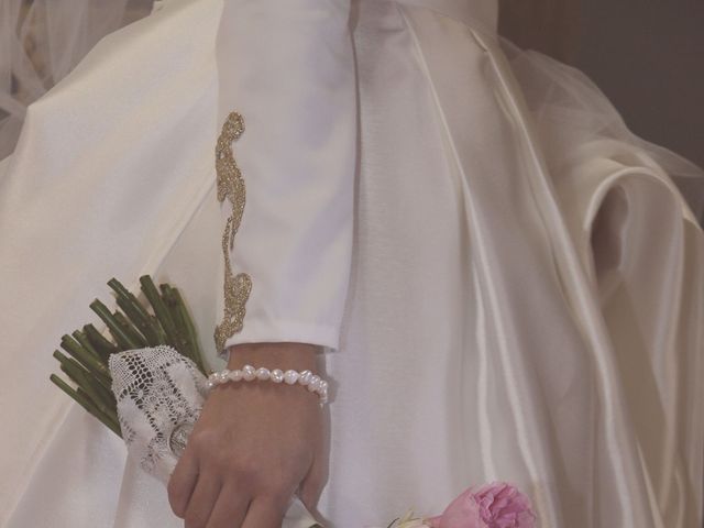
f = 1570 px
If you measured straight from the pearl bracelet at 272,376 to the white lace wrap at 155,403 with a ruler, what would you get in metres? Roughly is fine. 0.06 m
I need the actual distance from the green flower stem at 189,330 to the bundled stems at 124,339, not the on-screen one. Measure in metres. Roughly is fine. 0.04 m
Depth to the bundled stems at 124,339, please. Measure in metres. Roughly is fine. 0.88 m
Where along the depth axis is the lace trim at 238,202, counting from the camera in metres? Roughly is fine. 0.89 m
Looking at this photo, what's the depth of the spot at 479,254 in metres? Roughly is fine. 0.92 m
